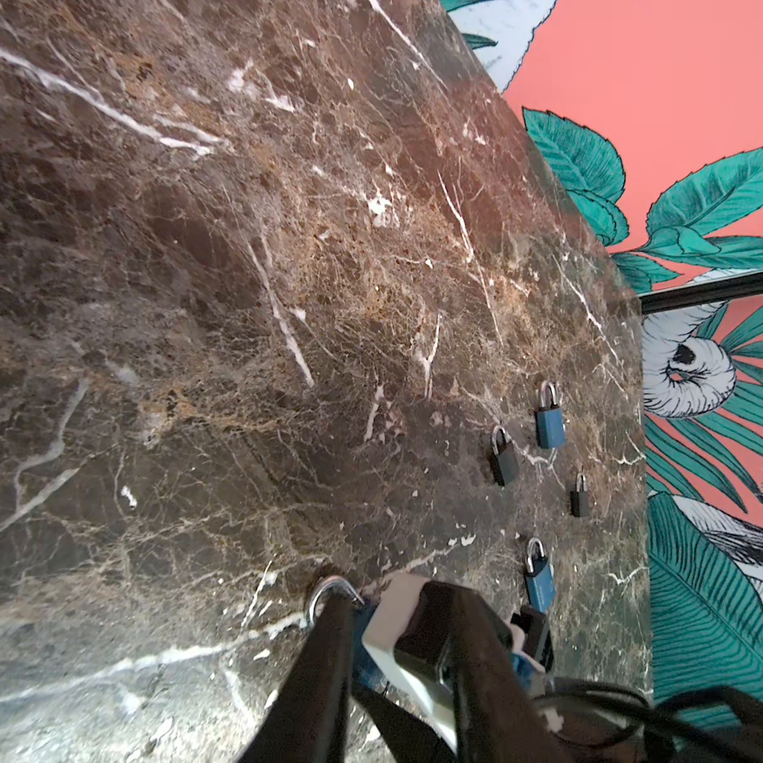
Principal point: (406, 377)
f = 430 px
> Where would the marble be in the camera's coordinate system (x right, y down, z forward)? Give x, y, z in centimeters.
-9.9, -5.1, 22.1
